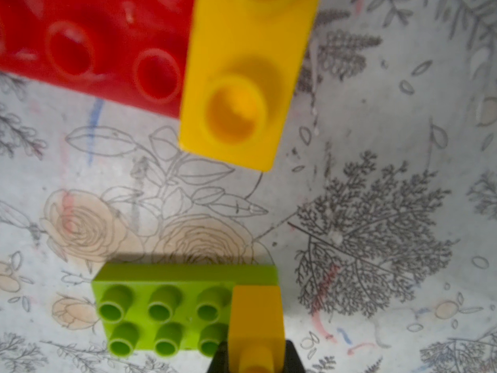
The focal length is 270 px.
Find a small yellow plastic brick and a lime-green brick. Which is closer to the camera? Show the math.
Small yellow plastic brick: at (260, 50), depth ≈ 3.6 cm
Lime-green brick: at (164, 306), depth ≈ 9.3 cm
Compare the depths: 3.6 < 9.3
Closer: small yellow plastic brick
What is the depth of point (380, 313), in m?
0.108
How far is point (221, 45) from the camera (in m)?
0.036
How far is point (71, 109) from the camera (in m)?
0.076
